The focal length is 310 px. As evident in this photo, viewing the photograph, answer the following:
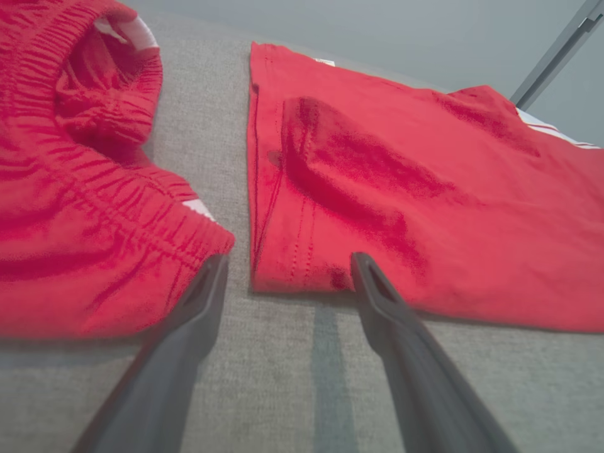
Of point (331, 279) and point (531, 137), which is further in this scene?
point (531, 137)

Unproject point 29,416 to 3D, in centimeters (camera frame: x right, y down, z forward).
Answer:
(-7.5, 5.2, 8.1)

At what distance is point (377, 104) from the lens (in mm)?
231

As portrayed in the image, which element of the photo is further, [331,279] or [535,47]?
[535,47]

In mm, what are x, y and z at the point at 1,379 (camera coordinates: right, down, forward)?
(-85, 44, 83)

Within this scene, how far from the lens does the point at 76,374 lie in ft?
0.291

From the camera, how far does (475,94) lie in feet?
0.952

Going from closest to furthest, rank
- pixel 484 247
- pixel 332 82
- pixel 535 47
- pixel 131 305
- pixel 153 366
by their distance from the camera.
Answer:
pixel 153 366
pixel 131 305
pixel 484 247
pixel 332 82
pixel 535 47

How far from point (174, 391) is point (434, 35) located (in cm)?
71.7

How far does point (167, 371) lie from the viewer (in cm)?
6.5

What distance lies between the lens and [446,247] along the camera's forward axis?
136mm

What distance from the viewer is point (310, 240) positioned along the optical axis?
0.403ft

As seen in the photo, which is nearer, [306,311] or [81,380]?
[81,380]

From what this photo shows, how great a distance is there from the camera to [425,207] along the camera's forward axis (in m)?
0.159

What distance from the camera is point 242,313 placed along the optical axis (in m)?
0.113

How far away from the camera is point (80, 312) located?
8.0cm

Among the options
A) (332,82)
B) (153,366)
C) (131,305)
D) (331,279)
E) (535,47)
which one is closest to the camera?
(153,366)

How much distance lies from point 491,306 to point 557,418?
2.02 inches

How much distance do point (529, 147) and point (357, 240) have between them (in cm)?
21.7

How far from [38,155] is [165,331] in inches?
2.78

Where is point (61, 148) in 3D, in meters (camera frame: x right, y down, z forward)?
(-0.078, -0.026, 0.097)

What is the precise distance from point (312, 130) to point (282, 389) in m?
0.102

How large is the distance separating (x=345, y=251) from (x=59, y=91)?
128mm
